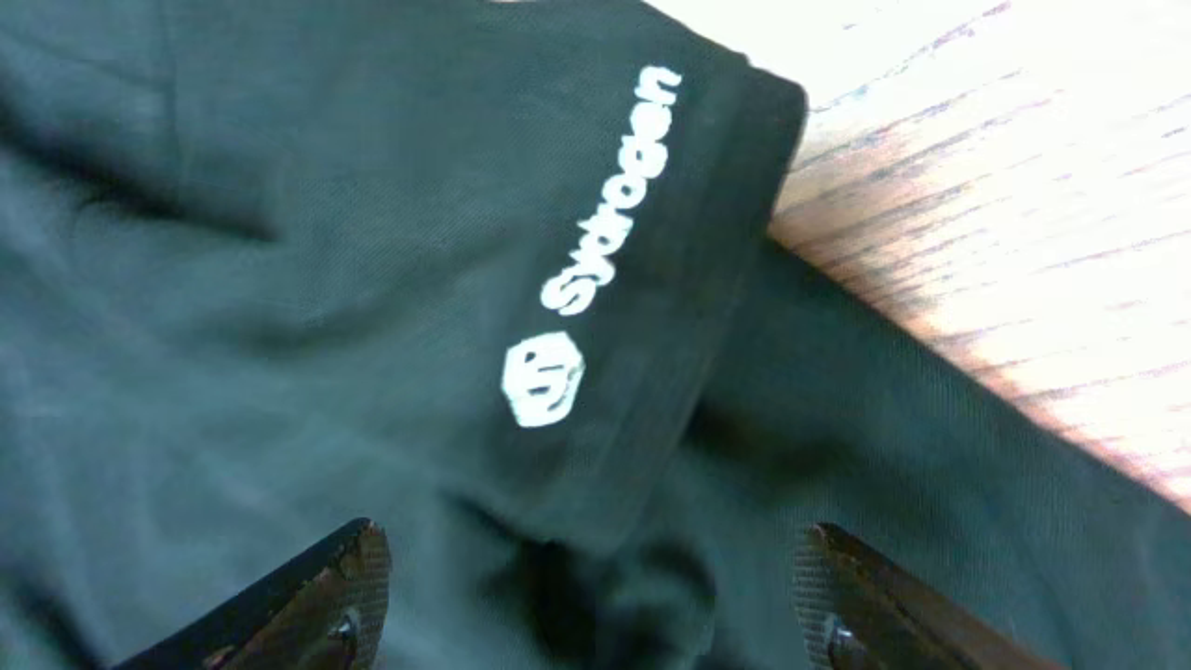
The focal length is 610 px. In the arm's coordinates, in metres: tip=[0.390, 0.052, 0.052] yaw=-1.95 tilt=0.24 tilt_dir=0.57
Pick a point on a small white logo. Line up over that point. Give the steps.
Small white logo: at (544, 361)
Going straight down, the gripper lands at: (633, 416)
Offset right in the image ≈ -0.022 m
Offset up in the image ≈ 0.012 m
Image right, in the arm's axes = (cos(yaw), sin(yaw)) = (cos(-1.95), sin(-1.95)) = (-0.370, -0.929)
Image up, in the arm's axes = (-sin(yaw), cos(yaw)) = (0.929, -0.370)
Move = offset right × image right + offset up × image up = -0.022 × (-0.370, -0.929) + 0.012 × (0.929, -0.370) = (0.019, 0.016) m
Target = tip + move = (0.390, 0.052) + (0.019, 0.016) = (0.409, 0.068) m
Distance to move = √(0.019² + 0.016²) = 0.025 m
Lined up already (within 0.02 m)? 0.025 ≥ 0.02, so no
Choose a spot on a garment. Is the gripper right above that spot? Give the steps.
Garment: at (361, 203)
Going straight down, the gripper lands at: (633, 416)
Offset right in the image ≈ -0.071 m
Offset up in the image ≈ 0.047 m
Image right, in the arm's axes = (cos(yaw), sin(yaw)) = (cos(-1.95), sin(-1.95)) = (-0.370, -0.929)
Image up, in the arm's axes = (-sin(yaw), cos(yaw)) = (0.929, -0.370)
Move = offset right × image right + offset up × image up = -0.071 × (-0.370, -0.929) + 0.047 × (0.929, -0.370) = (0.070, 0.049) m
Target = tip + move = (0.390, 0.052) + (0.070, 0.049) = (0.460, 0.101) m
Distance to move = √(0.070² + 0.049²) = 0.085 m
Lined up (within 0.02 m)? 0.085 ≥ 0.02, so no
